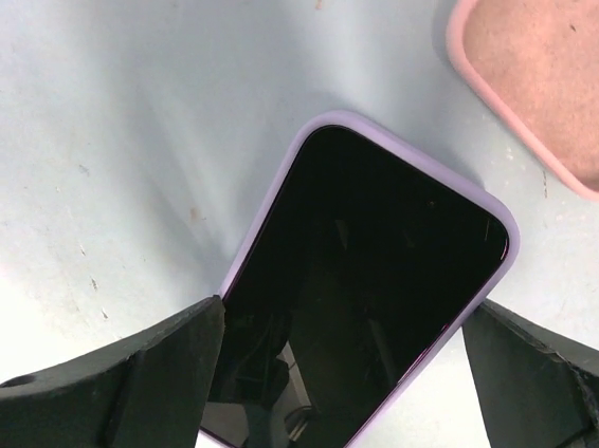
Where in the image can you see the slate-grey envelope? This image doesn't seem to have a slate-grey envelope in it.
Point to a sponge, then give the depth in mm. I can't spot any sponge.
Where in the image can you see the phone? column 360, row 308
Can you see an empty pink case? Yes
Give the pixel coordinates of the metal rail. This photo doesn't show any metal rail.
